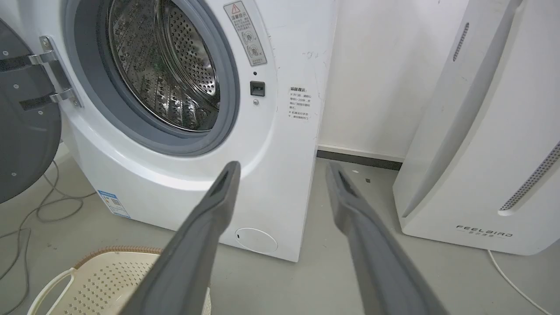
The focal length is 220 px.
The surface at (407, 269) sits 60 mm from the camera.
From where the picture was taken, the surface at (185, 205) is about 541 mm away.
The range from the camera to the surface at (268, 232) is 523 mm.
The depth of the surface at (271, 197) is 442 mm.
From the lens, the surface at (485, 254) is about 617 mm away.
